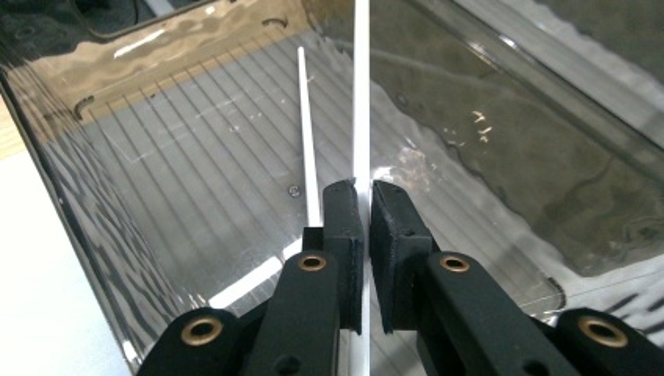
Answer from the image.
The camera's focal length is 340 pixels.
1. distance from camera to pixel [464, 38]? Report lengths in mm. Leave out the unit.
149
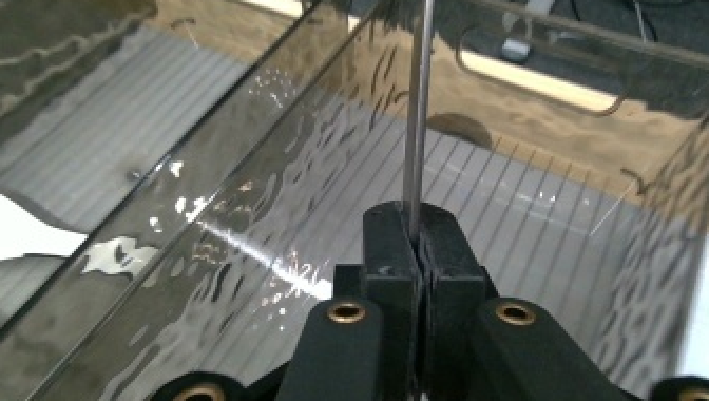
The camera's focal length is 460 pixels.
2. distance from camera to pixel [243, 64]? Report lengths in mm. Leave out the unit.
308
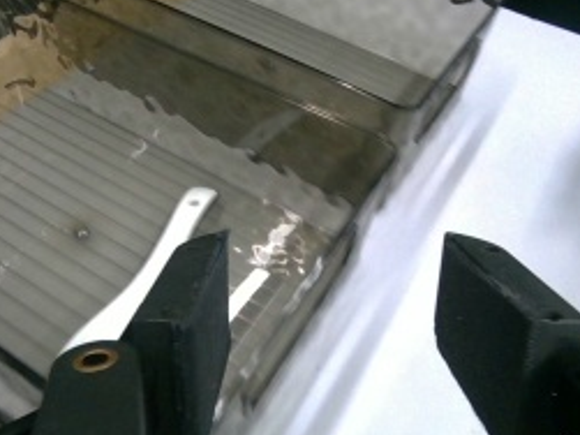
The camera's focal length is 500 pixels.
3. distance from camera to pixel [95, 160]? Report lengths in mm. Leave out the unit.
295
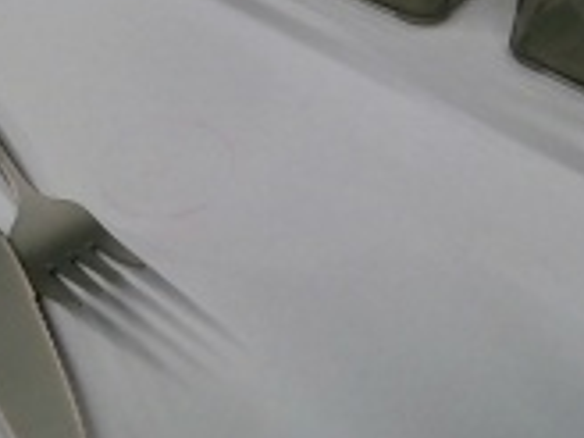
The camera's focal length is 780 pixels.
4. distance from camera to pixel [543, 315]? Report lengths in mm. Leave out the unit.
186
